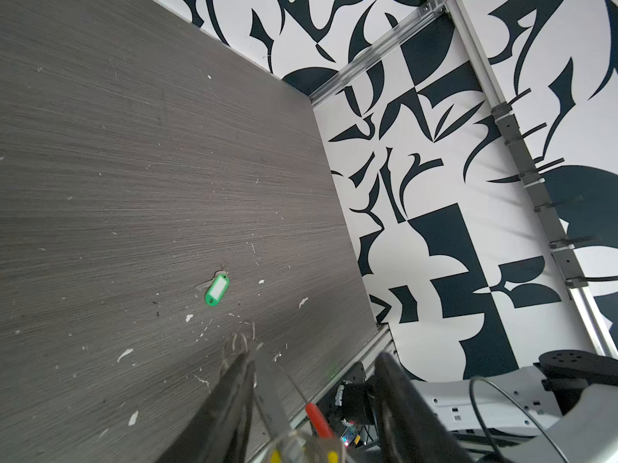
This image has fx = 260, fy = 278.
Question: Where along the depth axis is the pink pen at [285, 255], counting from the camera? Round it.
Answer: No pink pen in view, so I can't say.

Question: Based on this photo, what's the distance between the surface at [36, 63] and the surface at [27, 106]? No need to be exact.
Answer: About 58 millimeters.

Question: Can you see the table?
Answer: yes

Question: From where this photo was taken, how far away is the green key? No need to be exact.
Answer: Roughly 387 millimeters.

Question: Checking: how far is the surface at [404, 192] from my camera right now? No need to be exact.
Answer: Depth: 741 millimeters.

